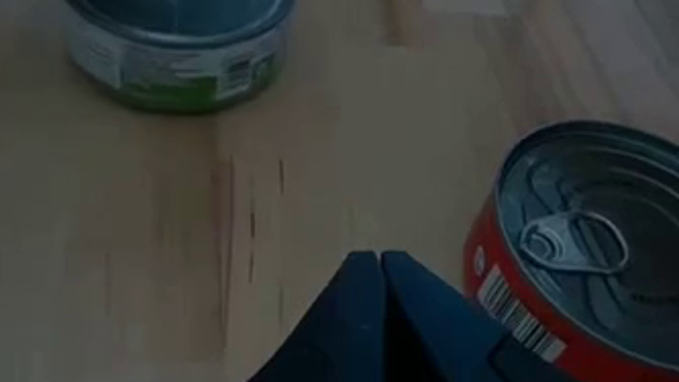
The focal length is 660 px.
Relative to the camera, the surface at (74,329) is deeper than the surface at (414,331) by 9.9 cm.
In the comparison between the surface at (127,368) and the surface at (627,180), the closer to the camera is the surface at (127,368).
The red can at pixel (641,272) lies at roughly 18.3 cm from the camera.
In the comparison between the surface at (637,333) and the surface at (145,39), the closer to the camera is the surface at (637,333).
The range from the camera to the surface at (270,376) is 6.6 cm.
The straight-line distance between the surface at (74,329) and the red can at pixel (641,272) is 15.3 cm.
